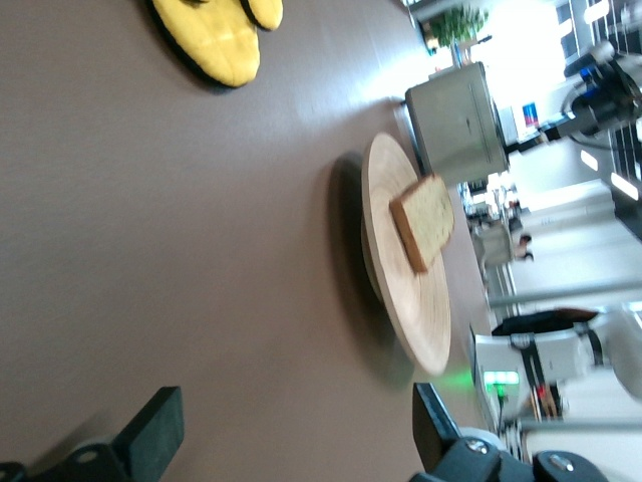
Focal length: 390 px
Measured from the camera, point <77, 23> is 7.1 inches away.
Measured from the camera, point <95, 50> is 7.3 inches away.
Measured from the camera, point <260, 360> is 9.6 inches away.
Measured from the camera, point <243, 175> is 10.6 inches away.
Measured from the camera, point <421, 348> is 16.5 inches away.
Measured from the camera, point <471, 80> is 30.6 inches away.
